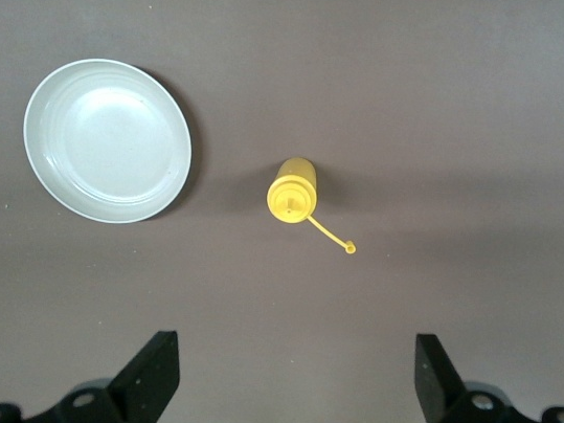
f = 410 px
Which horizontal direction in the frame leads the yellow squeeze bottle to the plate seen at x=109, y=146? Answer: left
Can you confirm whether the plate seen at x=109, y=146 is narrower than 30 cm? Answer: yes
